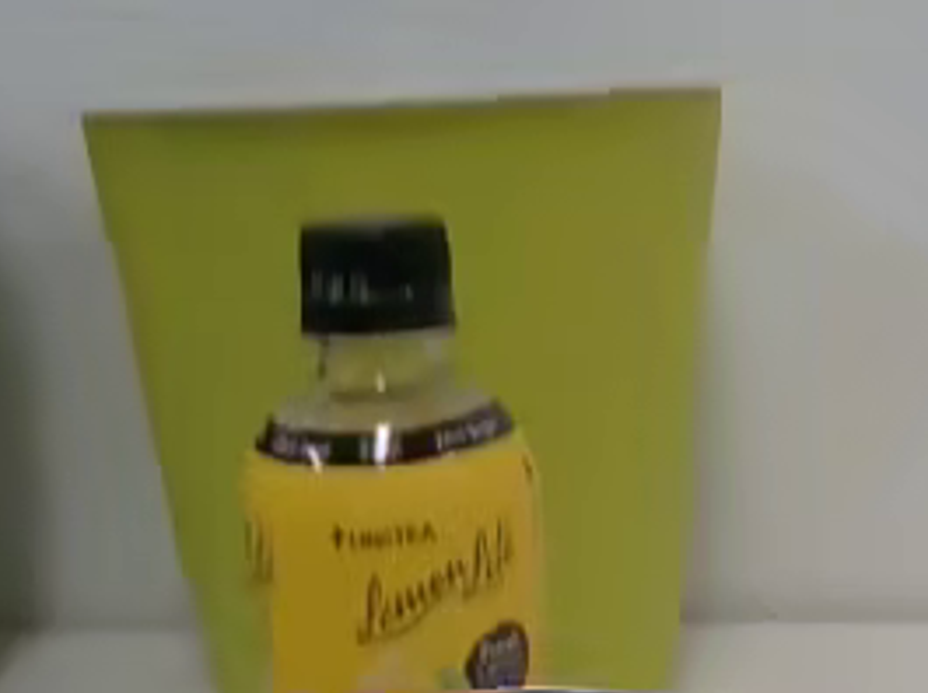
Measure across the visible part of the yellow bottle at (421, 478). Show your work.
Actual size ≈ 5.9 cm
Edge pixels: (242, 496), (535, 468)
Size in pixels = √((535 - 242)² + (496 - 468)²) = 294 px
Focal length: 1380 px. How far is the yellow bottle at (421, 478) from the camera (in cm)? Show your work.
Distance from the camera = focal length × actual size / size in pixels = 1380 × 5.9 / 294 = 27.7 cm
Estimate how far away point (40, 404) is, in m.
0.572
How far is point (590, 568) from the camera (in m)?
0.411
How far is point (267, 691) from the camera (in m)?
0.290
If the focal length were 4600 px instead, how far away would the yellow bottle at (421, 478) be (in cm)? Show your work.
Distance from the camera = focal length × actual size / size in pixels = 4600 × 5.9 / 294 = 92.3 cm
